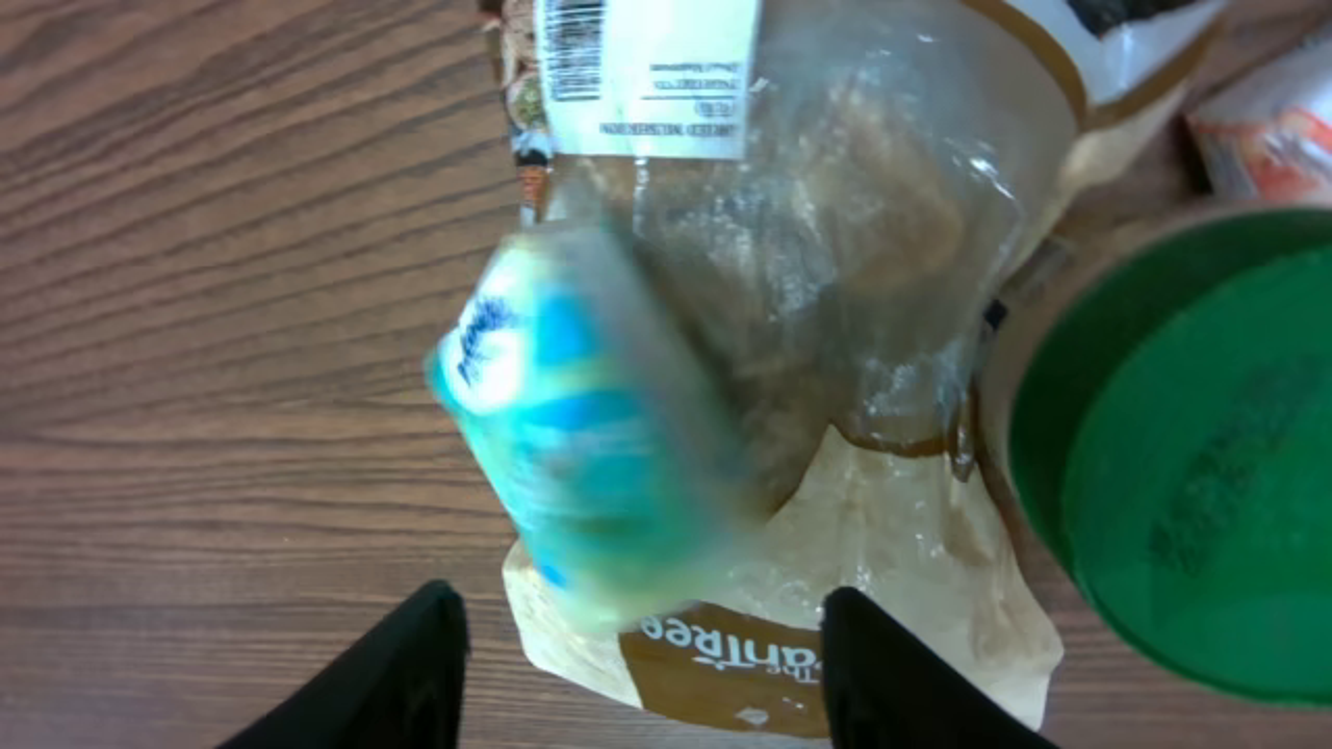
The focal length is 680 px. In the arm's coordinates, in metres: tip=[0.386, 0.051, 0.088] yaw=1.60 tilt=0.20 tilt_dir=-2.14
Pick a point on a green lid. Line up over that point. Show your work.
Green lid: pixel (1176, 385)
Going straight down, the gripper lands at: (691, 496)
Offset right in the picture ≈ 0.064 m
Offset up in the picture ≈ 0.035 m
Picture right, in the arm's axes = (cos(yaw), sin(yaw)) = (cos(1.60), sin(1.60)) = (-0.029, 1.000)
Picture up, in the arm's axes = (-sin(yaw), cos(yaw)) = (-1.000, -0.029)
Move = offset right * picture right + offset up * picture up = 0.064 * (-0.029, 1.000) + 0.035 * (-1.000, -0.029) = (-0.037, 0.063) m
Target = tip + move = (0.386, 0.051) + (-0.037, 0.063) = (0.349, 0.114) m
Distance to move = sqrt((-0.037)^2 + 0.063^2) = 0.073 m
Already lined up (within 0.02 m)? 0.073 >= 0.02, so no
